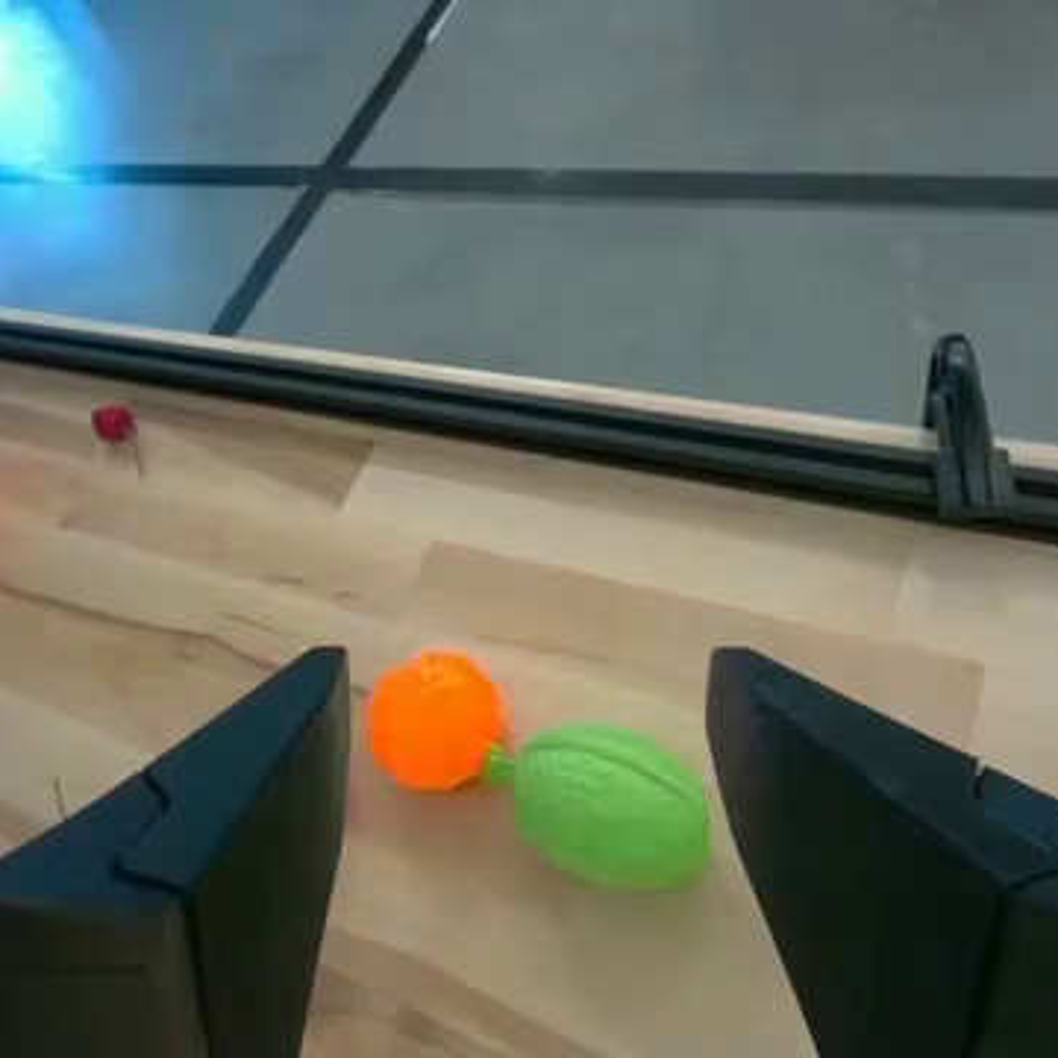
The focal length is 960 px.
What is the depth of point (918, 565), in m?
0.36
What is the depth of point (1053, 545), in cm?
34.5
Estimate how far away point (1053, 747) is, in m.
0.31
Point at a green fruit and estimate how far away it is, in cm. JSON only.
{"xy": [606, 794], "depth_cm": 30.6}
